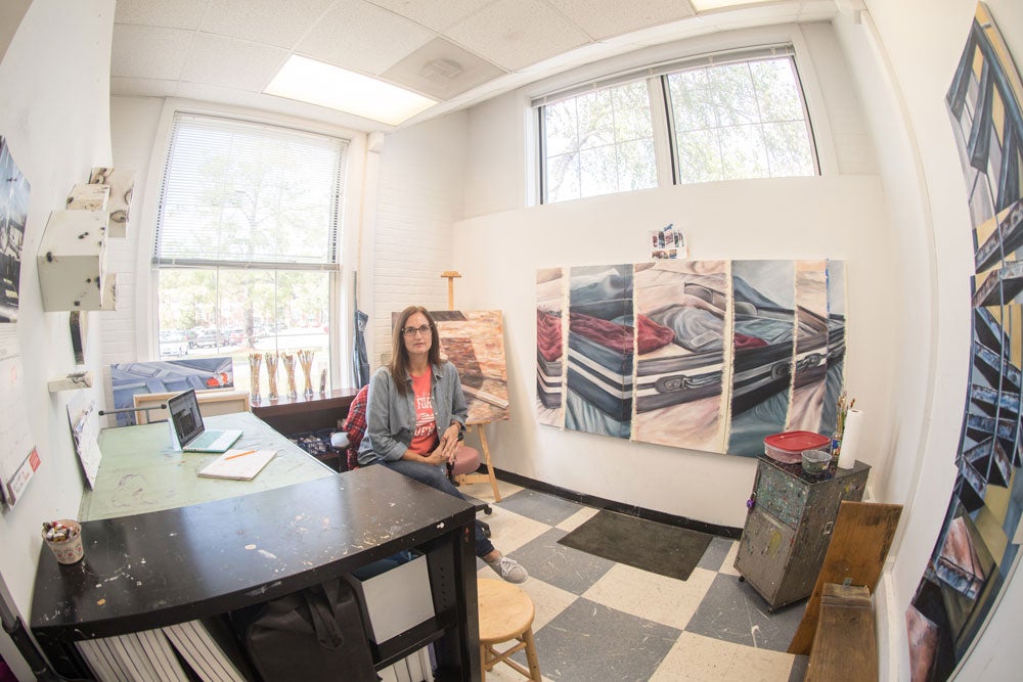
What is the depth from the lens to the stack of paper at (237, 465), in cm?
168.8
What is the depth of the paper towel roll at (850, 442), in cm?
206.2
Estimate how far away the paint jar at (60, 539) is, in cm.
89.4
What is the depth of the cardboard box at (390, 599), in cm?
111.1
